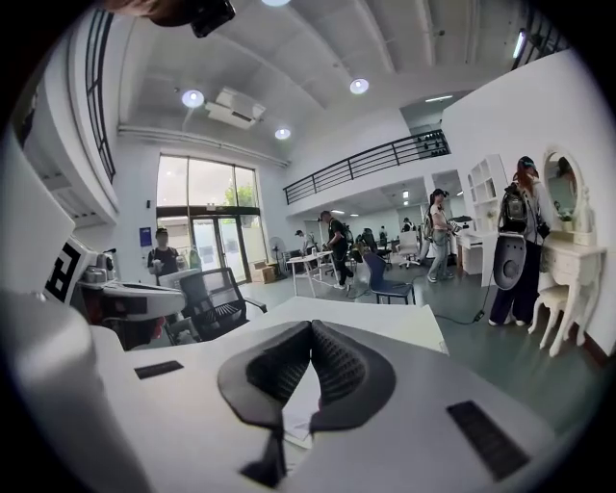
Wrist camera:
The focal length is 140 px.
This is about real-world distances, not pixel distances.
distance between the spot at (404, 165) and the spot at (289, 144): 5.20 meters
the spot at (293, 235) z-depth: 6.74 meters
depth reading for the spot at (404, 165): 3.82 meters
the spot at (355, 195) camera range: 5.08 meters
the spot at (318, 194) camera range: 5.63 meters
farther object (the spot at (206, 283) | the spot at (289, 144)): The spot at (289, 144)
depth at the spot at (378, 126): 4.07 meters
